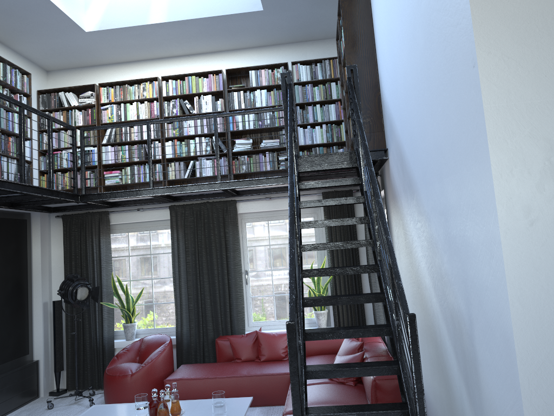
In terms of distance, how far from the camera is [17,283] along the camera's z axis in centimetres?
614

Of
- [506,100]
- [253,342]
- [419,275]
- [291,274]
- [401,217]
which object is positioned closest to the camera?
[506,100]

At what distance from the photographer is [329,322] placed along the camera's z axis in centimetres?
641

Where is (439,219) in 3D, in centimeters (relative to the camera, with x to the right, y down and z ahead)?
(91, 17, 269)

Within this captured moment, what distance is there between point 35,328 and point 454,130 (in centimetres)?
619

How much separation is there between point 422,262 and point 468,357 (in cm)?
99

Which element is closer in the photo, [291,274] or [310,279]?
[291,274]

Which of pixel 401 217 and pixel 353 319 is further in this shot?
pixel 353 319

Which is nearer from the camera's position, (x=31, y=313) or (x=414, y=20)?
(x=414, y=20)

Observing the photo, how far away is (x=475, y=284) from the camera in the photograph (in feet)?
6.99

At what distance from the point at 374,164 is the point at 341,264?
69.3 inches

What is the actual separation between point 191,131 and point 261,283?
2.27 m

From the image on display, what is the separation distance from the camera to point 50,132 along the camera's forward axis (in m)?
5.32

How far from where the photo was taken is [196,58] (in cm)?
687

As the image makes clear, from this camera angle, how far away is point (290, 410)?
158 inches

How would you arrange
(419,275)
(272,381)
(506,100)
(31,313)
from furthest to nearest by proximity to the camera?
(31,313)
(272,381)
(419,275)
(506,100)

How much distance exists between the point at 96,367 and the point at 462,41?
618 cm

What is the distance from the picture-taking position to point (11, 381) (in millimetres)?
5753

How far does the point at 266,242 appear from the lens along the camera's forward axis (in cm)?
663

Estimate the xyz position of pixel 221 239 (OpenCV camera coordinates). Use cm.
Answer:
(-74, 68, 641)

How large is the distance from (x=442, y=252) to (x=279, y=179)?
123 inches

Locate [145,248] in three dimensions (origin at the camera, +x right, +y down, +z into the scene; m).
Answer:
(-1.86, 0.85, 6.79)

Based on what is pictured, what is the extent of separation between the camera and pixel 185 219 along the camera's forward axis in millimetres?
6510
